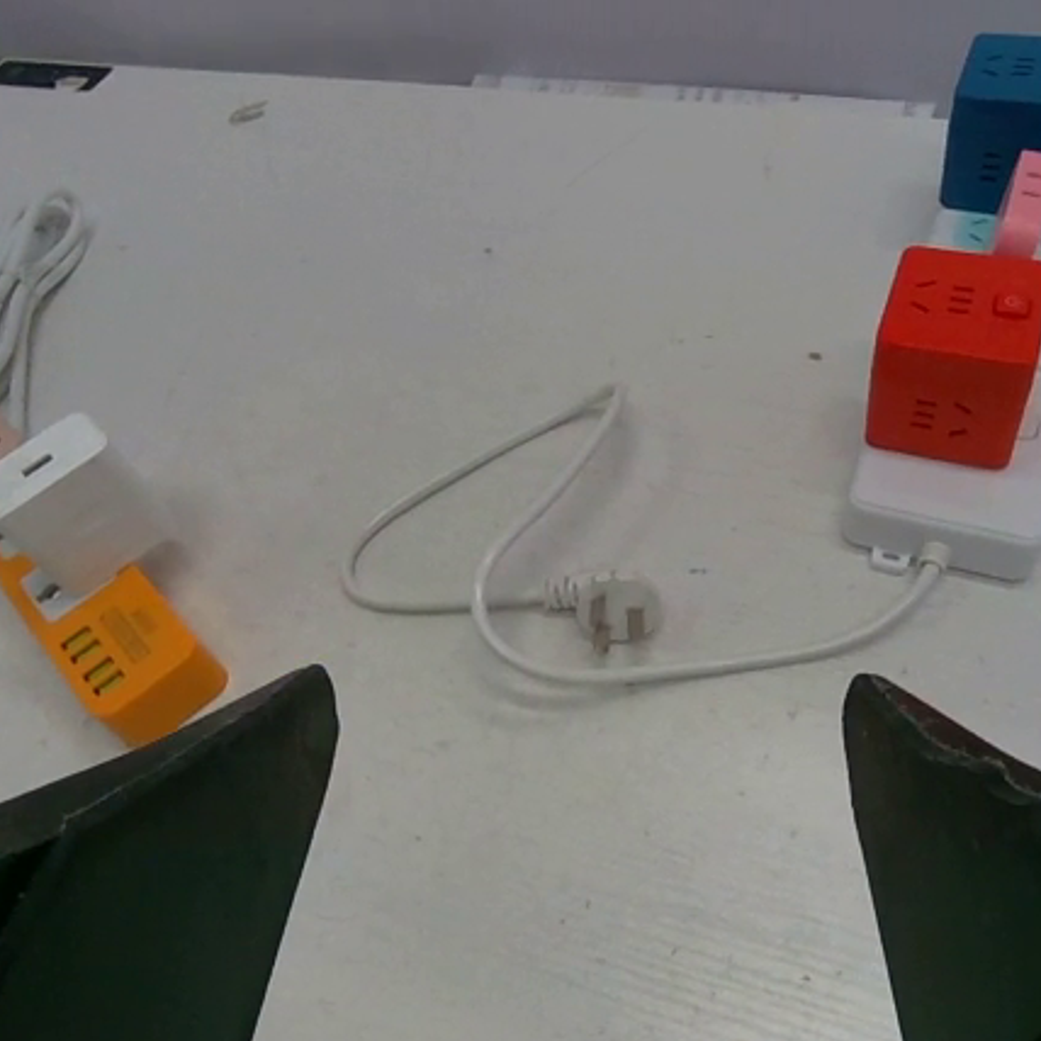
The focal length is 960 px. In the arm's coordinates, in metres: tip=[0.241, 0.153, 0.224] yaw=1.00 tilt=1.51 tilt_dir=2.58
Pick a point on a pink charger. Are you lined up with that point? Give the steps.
Pink charger: pixel (1027, 200)
Going straight down, the gripper lands at: (689, 1001)
Error right in the image ≈ 0.157 m
Error up in the image ≈ 0.286 m
Image right, in the arm's axes = (cos(yaw), sin(yaw)) = (cos(1.00), sin(1.00)) = (0.540, 0.841)
Image up, in the arm's axes = (-sin(yaw), cos(yaw)) = (-0.841, 0.540)
Move = error right * image right + error up * image up = 0.157 * (0.540, 0.841) + 0.286 * (-0.841, 0.540) = (-0.156, 0.286) m
Goal = tip + move = (0.241, 0.153) + (-0.156, 0.286) = (0.085, 0.439) m
Distance to move = sqrt((-0.156)^2 + 0.286^2) = 0.326 m
Lined up (within 0.02 m)? 0.326 >= 0.02, so no
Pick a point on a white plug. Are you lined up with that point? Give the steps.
White plug: pixel (616, 601)
Going straight down, the gripper lands at: (689, 1001)
Error right in the image ≈ -0.023 m
Error up in the image ≈ 0.148 m
Image right, in the arm's axes = (cos(yaw), sin(yaw)) = (cos(1.00), sin(1.00)) = (0.540, 0.841)
Image up, in the arm's axes = (-sin(yaw), cos(yaw)) = (-0.841, 0.540)
Move = error right * image right + error up * image up = -0.023 * (0.540, 0.841) + 0.148 * (-0.841, 0.540) = (-0.137, 0.061) m
Goal = tip + move = (0.241, 0.153) + (-0.137, 0.061) = (0.104, 0.214) m
Distance to move = sqrt((-0.137)^2 + 0.061^2) = 0.150 m
Lined up (within 0.02 m)? 0.150 >= 0.02, so no
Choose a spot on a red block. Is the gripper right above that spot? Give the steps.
Red block: pixel (957, 351)
Going straight down, the gripper lands at: (689, 1001)
Error right in the image ≈ 0.112 m
Error up in the image ≈ 0.201 m
Image right, in the arm's axes = (cos(yaw), sin(yaw)) = (cos(1.00), sin(1.00)) = (0.540, 0.841)
Image up, in the arm's axes = (-sin(yaw), cos(yaw)) = (-0.841, 0.540)
Move = error right * image right + error up * image up = 0.112 * (0.540, 0.841) + 0.201 * (-0.841, 0.540) = (-0.109, 0.203) m
Goal = tip + move = (0.241, 0.153) + (-0.109, 0.203) = (0.132, 0.356) m
Distance to move = sqrt((-0.109)^2 + 0.203^2) = 0.230 m
Lined up (within 0.02 m)? 0.230 >= 0.02, so no
